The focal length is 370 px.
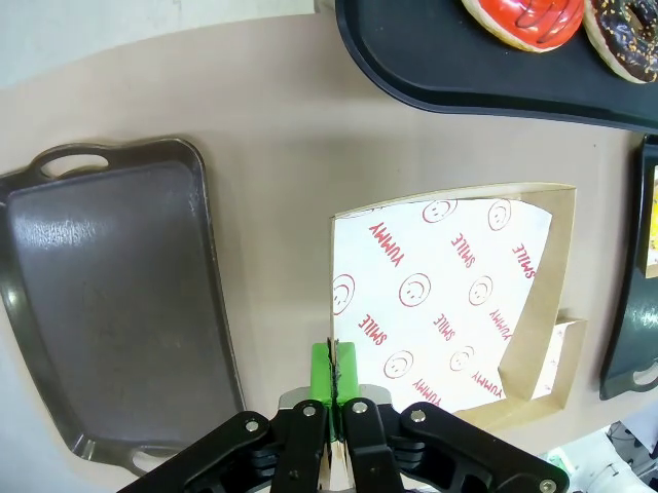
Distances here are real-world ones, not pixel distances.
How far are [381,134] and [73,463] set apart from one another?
2.108 feet

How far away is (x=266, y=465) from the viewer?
3.77 inches

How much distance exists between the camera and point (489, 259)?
0.547 ft

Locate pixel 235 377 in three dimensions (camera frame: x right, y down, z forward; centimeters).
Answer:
(-9.9, 13.5, 37.7)

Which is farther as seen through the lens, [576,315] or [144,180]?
[576,315]

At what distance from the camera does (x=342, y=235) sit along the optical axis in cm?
15.0

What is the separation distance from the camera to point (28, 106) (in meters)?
0.282

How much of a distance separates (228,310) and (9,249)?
0.917 ft

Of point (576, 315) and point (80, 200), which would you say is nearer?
point (80, 200)

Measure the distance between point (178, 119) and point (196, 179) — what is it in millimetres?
59

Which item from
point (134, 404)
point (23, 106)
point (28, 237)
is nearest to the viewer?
point (23, 106)

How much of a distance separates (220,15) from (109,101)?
132 millimetres

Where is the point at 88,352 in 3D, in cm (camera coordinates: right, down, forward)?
(-27.9, 11.8, 36.1)

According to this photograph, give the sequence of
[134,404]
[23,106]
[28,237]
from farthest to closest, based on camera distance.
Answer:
1. [134,404]
2. [28,237]
3. [23,106]

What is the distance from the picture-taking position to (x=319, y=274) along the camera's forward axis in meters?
0.354

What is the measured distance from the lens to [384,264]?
157mm

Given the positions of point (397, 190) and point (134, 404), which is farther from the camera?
point (134, 404)

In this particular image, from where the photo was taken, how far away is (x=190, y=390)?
1.248ft

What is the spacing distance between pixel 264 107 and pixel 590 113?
1.124 feet

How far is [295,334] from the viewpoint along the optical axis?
37.1 centimetres

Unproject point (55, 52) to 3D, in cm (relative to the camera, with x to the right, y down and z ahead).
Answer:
(-28.4, -20.7, 27.0)

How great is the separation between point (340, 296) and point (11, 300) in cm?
41.9

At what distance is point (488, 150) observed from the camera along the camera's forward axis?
330 mm
